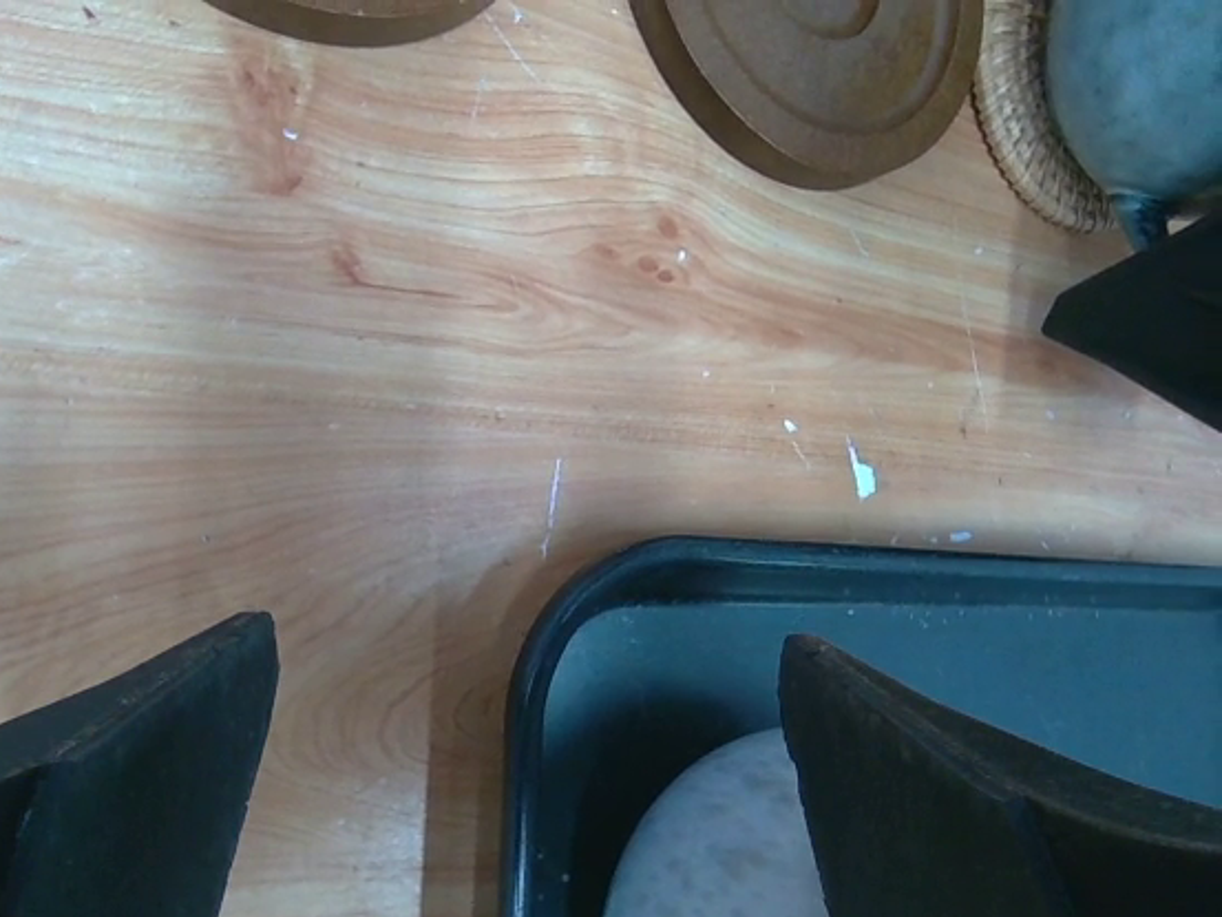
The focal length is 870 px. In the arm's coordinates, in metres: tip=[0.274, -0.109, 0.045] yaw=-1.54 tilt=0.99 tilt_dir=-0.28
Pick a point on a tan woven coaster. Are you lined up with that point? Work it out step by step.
Tan woven coaster: pixel (1028, 149)
Going straight down, the gripper lands at: (453, 631)
Gap right in the image: about 0.168 m
Gap up in the image: about 0.140 m
Image right, in the arm's axes = (cos(yaw), sin(yaw)) = (cos(-1.54), sin(-1.54)) = (0.031, -1.000)
Image up, in the arm's axes = (-sin(yaw), cos(yaw)) = (1.000, 0.031)
Move = gap right * image right + gap up * image up = 0.168 * (0.031, -1.000) + 0.140 * (1.000, 0.031) = (0.145, -0.164) m
New position = tip + move = (0.274, -0.109) + (0.145, -0.164) = (0.419, -0.273) m
Distance to move = sqrt(0.145^2 + (-0.164)^2) = 0.219 m
Lined up (within 0.02 m)? 0.219 >= 0.02, so no
